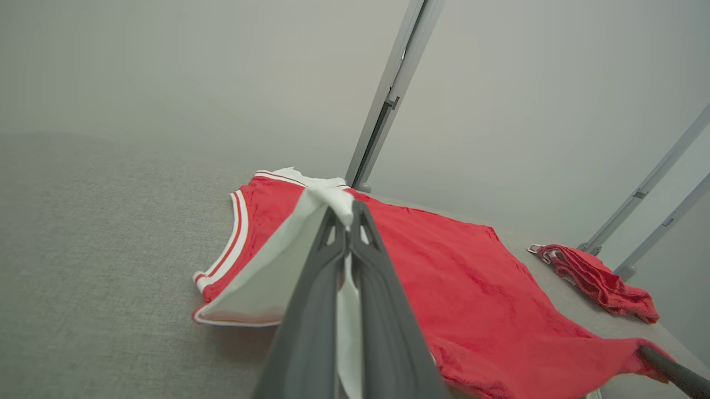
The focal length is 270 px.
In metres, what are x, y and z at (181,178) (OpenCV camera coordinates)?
(-0.227, -0.016, 0.353)

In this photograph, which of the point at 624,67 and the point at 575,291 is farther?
the point at 624,67

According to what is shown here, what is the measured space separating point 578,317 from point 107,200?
60.1 cm

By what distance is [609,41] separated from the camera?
68.2 centimetres

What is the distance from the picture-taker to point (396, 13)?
59.7cm

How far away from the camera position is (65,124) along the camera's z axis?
596mm

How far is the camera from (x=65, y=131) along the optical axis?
23.82 inches

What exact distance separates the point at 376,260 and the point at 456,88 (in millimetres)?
744

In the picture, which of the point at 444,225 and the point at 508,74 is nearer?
the point at 444,225

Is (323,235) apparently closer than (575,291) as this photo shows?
Yes

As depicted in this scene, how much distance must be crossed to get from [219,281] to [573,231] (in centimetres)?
127.0

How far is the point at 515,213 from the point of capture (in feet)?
3.124

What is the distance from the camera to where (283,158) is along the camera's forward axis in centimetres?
72.8

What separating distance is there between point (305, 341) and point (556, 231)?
4.111ft

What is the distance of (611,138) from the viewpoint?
837 millimetres

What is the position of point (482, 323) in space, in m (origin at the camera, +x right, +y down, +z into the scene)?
(0.140, 0.144, 0.288)

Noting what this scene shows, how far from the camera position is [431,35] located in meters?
0.637
